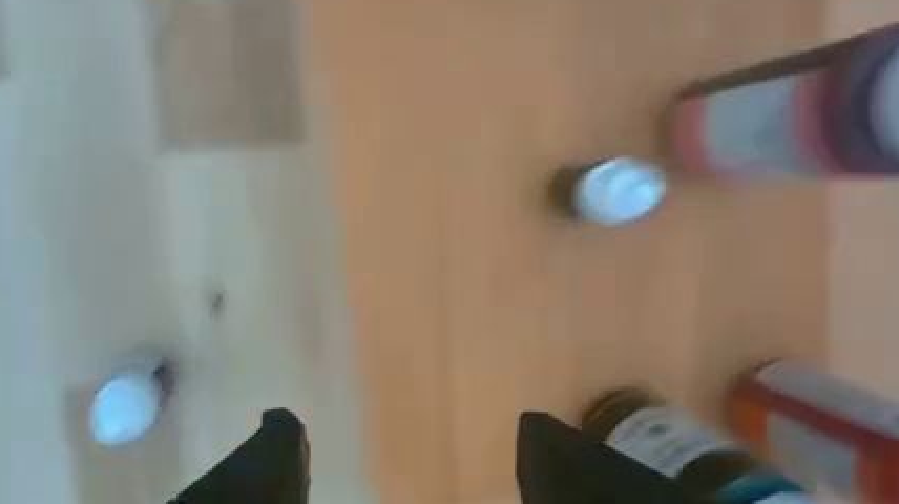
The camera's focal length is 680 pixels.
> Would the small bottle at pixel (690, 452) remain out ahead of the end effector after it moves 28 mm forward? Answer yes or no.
Yes
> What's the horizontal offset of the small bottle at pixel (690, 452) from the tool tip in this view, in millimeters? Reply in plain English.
84 mm right.
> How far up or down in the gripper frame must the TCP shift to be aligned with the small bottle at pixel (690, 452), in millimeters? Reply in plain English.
It's 44 mm down.
